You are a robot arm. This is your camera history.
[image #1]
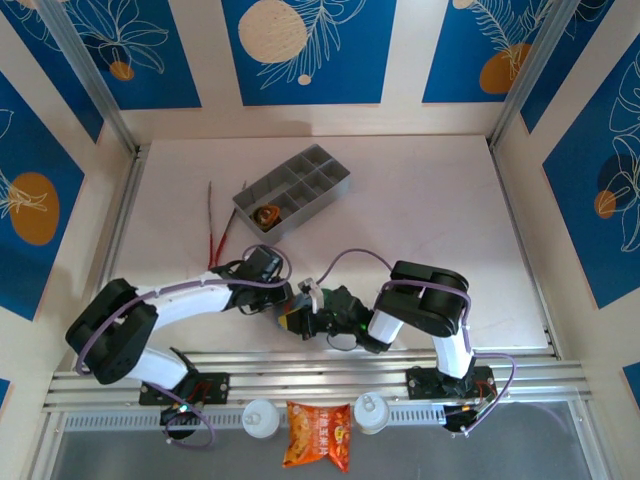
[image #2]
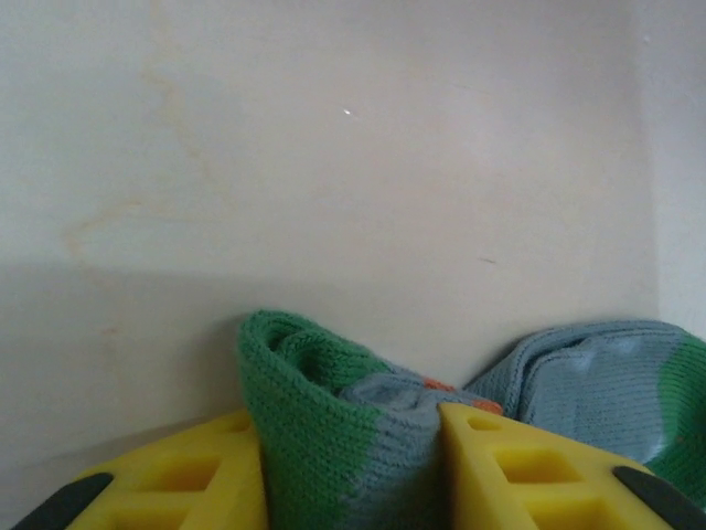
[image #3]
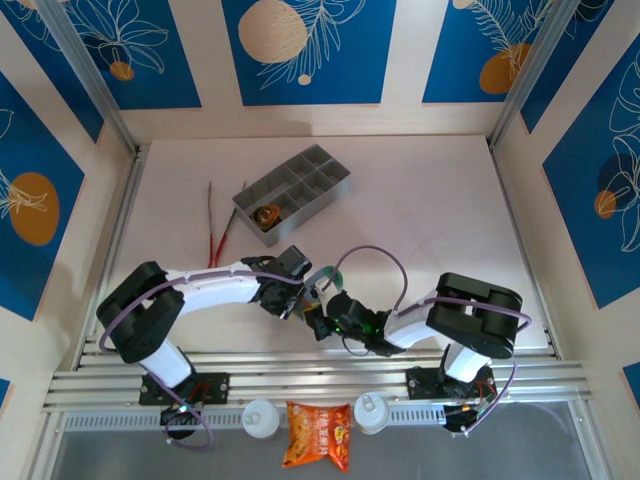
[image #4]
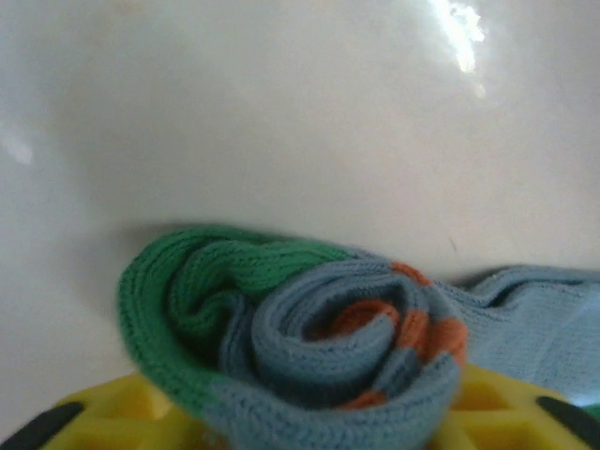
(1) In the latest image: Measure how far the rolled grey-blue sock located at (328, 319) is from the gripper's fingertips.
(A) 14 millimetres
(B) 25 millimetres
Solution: (B) 25 millimetres
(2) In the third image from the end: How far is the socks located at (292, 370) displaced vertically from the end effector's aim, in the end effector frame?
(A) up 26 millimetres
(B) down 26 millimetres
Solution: (A) up 26 millimetres
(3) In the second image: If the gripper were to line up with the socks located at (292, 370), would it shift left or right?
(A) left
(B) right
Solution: (A) left
